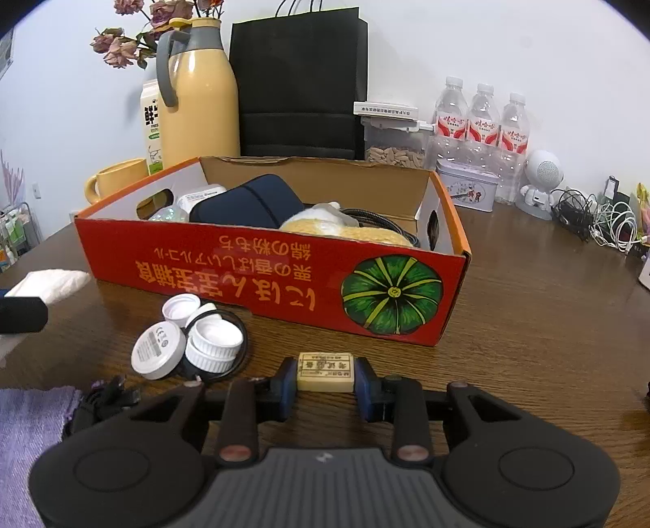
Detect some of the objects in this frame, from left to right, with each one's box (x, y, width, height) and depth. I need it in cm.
1. red cardboard box: [75, 158, 396, 188]; 17.2 cm
2. yellow mug: [84, 158, 65, 46]; 36.2 cm
3. white plastic cap: [131, 321, 55, 59]; 15.8 cm
4. yellow thermos jug: [156, 17, 84, 150]; 36.2 cm
5. white plastic cap: [162, 293, 39, 34]; 19.9 cm
6. white plastic cap: [185, 338, 50, 35]; 15.5 cm
7. white plastic cap: [188, 316, 55, 44]; 16.6 cm
8. black paper bag: [230, 8, 137, 151]; 41.9 cm
9. clear plastic bottle: [427, 77, 41, 91]; 43.7 cm
10. clear plastic bottle: [462, 83, 38, 87]; 42.2 cm
11. clear plastic bottle: [495, 93, 35, 111]; 40.9 cm

